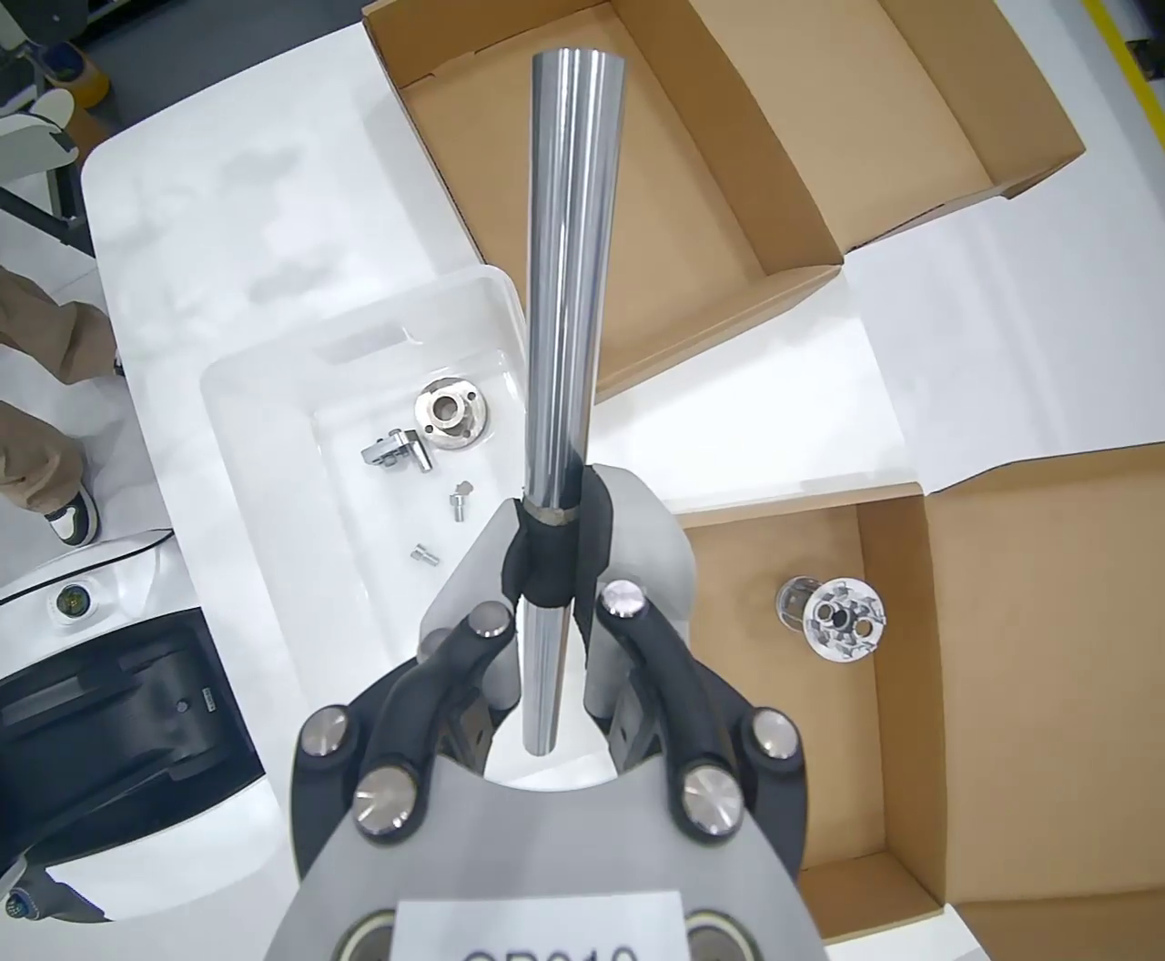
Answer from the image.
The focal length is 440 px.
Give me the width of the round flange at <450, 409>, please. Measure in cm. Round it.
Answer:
6 centimetres
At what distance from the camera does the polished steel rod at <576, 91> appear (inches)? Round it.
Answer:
3 inches
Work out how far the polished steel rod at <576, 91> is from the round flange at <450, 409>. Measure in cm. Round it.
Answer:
29 centimetres
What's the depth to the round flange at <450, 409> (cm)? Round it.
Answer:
35 centimetres
